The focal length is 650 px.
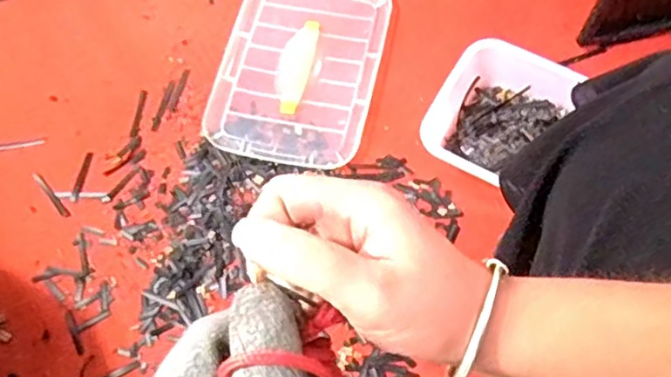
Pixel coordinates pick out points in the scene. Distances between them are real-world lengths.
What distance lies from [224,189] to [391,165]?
25.4 cm

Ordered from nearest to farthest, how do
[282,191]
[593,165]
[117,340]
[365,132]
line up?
[282,191], [593,165], [117,340], [365,132]

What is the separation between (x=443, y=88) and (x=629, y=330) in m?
0.745

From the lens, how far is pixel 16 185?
1.013 m

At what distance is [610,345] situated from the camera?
0.261 metres

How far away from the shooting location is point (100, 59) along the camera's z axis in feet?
3.623

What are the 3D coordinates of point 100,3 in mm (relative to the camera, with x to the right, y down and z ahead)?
(-400, -313, 1147)

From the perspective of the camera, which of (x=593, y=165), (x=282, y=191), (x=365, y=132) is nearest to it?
(x=282, y=191)

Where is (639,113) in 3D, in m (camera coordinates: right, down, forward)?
(0.218, -0.054, 0.456)

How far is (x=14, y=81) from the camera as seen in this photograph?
1100mm

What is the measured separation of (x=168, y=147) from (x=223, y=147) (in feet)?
0.295

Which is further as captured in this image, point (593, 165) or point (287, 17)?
point (287, 17)

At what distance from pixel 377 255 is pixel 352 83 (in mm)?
799

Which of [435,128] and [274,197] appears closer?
[274,197]

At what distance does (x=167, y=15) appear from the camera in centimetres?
112.9

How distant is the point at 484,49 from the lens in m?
0.979

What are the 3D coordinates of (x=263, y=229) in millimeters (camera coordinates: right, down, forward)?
(-28, 16, 252)

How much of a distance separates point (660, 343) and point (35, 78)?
1.075m

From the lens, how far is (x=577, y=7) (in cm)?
107.8

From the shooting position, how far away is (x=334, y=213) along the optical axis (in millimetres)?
269

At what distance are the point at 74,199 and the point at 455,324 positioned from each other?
2.855 ft

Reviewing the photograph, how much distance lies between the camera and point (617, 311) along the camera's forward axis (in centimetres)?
26.8
